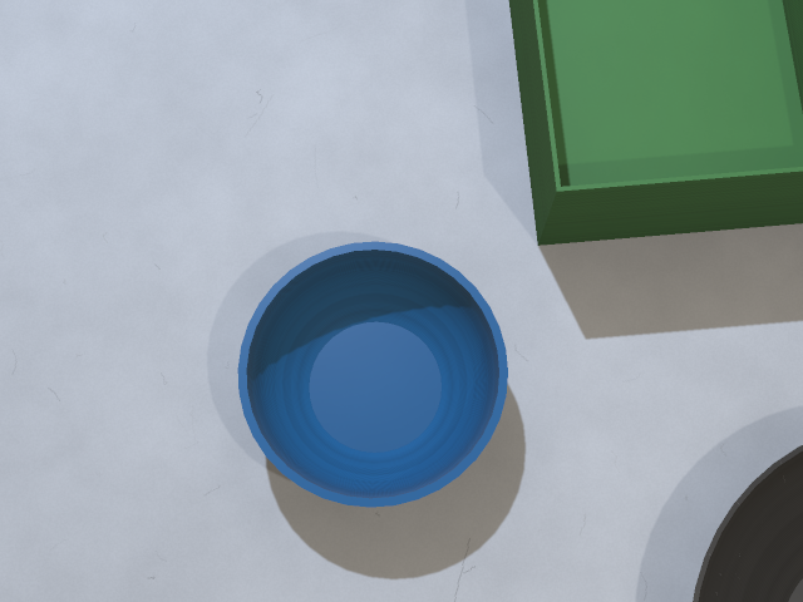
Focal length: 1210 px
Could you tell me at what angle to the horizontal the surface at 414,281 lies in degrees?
61°.

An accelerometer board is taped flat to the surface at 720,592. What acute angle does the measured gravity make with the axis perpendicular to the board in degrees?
45°.

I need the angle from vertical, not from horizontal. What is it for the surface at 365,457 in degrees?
57°.

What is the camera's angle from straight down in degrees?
14°.

